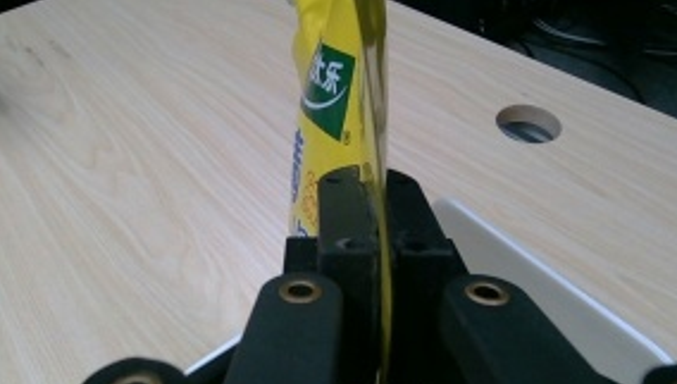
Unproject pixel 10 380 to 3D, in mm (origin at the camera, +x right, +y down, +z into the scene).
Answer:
(-180, 104, 279)

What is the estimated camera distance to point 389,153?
397 millimetres

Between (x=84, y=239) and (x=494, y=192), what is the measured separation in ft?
0.93

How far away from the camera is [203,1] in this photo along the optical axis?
0.59 metres

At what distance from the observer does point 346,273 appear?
0.256 ft

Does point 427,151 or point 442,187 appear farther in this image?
point 427,151

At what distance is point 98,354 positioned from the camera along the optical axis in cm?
28.8

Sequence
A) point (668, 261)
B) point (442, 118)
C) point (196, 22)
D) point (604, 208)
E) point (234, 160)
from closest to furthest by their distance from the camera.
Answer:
point (668, 261) → point (604, 208) → point (234, 160) → point (442, 118) → point (196, 22)

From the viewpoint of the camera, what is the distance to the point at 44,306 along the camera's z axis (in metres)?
0.31

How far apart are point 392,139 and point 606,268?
17.1 cm

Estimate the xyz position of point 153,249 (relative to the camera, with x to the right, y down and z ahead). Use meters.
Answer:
(-0.122, 0.038, 0.338)

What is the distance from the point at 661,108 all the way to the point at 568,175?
139.1 cm

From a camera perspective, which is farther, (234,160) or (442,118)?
(442,118)

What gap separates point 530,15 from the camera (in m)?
1.71

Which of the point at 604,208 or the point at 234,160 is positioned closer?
the point at 604,208

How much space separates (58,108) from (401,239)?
0.46 m

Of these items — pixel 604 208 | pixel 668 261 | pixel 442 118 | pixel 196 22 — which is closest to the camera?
pixel 668 261

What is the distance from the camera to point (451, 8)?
1491mm

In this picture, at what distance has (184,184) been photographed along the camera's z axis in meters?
0.38

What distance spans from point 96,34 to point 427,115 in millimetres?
373

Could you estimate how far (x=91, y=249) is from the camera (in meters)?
0.34

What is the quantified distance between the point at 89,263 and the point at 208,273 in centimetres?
8.1

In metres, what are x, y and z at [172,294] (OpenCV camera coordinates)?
(-0.101, 0.062, 0.314)
